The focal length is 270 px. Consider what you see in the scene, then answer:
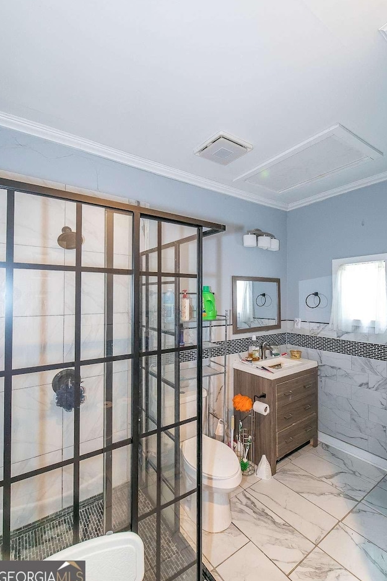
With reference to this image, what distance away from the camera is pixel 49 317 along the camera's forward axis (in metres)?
1.14

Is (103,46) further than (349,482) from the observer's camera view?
No

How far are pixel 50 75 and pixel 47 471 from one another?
174cm

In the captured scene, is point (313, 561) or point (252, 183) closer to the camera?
point (313, 561)

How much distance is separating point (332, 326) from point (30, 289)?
2.62 metres

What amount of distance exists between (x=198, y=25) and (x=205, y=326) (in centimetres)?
195

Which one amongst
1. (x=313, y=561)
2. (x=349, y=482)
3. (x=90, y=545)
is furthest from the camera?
(x=349, y=482)

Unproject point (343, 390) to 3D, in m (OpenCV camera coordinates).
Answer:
(1.47, 0.99, 2.65)

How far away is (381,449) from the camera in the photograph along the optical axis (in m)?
2.38

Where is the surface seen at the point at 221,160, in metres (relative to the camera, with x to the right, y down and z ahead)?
(0.21, -0.97, 2.03)

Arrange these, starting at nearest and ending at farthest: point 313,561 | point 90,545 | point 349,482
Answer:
point 90,545
point 313,561
point 349,482

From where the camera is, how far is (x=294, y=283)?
3110mm

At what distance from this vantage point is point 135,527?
1271 mm

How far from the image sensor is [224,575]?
1520 millimetres

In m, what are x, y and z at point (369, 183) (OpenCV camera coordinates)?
(1.59, -0.96, 2.44)

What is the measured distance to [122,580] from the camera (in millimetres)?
1012

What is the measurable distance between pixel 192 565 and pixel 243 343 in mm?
1704

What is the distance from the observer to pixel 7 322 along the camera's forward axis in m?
1.04

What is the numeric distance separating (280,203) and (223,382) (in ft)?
6.64

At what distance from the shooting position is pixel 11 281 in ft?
3.47

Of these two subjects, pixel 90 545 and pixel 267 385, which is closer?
pixel 90 545

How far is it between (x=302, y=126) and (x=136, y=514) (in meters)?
2.28

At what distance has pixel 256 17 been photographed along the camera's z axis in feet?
3.26
